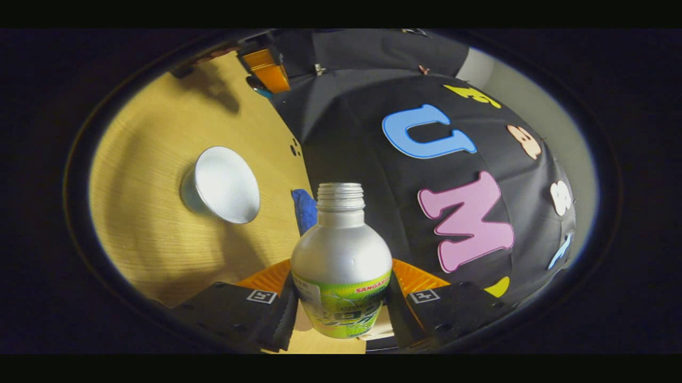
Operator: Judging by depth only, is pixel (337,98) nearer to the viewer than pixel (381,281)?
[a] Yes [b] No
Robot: [b]
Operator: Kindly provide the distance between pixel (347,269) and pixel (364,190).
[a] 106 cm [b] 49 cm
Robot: [b]
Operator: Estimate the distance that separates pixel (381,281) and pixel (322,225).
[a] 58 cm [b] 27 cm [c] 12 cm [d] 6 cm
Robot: [d]
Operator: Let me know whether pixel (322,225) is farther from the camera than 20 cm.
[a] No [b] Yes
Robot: [a]
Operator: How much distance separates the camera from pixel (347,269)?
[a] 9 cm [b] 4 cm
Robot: [a]
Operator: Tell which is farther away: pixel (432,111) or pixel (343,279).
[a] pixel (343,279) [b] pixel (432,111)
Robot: [b]
